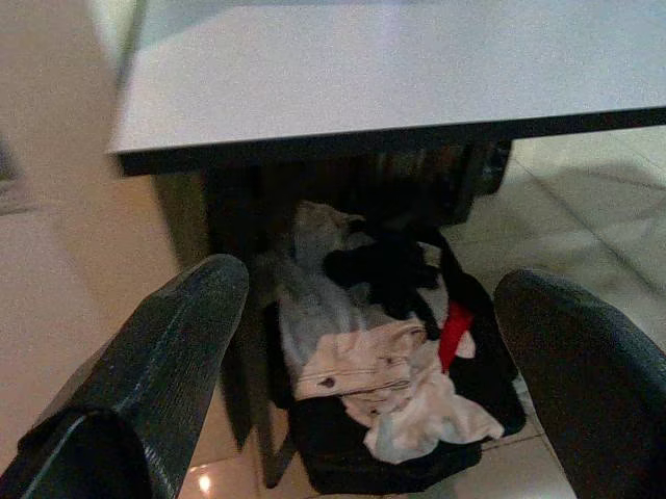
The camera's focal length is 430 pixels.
[request] How much distance separates the camera from the spot at (20, 131) (cm)? Digits only.
[reply] 30.7
[request] Checking: how far is the spot at (240, 293) from my camera right now (cm)? Digits only.
[reply] 10.3
[request] Tell me the distance from the viewpoint to the spot at (280, 458). Give it in cm. Digits only.
[reply] 73.3
[request] From where the camera sits, does the spot at (151, 320) lie nearer than the spot at (9, 293)? Reply YES or NO.
[reply] YES
[request] What's the range from the camera to the spot at (165, 333) (cm)? Digits only.
[reply] 6.7
[request] Report the depth value at the spot at (61, 149). Give it in cm. Digits only.
[reply] 32.3
